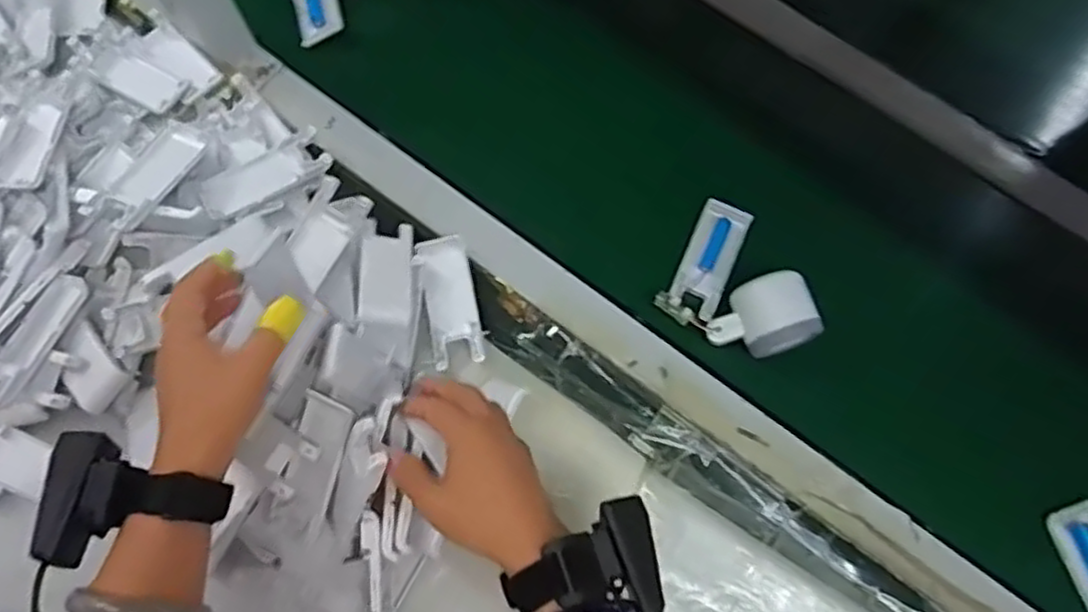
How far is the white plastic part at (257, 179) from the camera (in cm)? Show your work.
Opposite edges: (208, 214), (325, 154)
Actual size ~ 10.8 cm
Size in the image = sqrt((325 - 208)**2 + (214 - 154)**2) = 131 px
Focal length ~ 720 px
Distance from the camera = focal length * actual size / size in the image = 720 * 10.8 / 131 = 59.4 cm
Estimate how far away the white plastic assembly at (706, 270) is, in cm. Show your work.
Opposite edges: (682, 254), (823, 330)
Actual size ~ 13.1 cm
Size in the image = sqrt((823 - 682)**2 + (330 - 254)**2) = 160 px
Distance from the camera = focal length * actual size / size in the image = 720 * 13.1 / 160 = 59.0 cm
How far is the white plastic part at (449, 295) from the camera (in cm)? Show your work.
Opposite edges: (449, 235), (474, 362)
Actual size ~ 10.3 cm
Size in the image = sqrt((474 - 449)**2 + (362 - 235)**2) = 129 px
Distance from the camera = focal length * actual size / size in the image = 720 * 10.3 / 129 = 57.5 cm
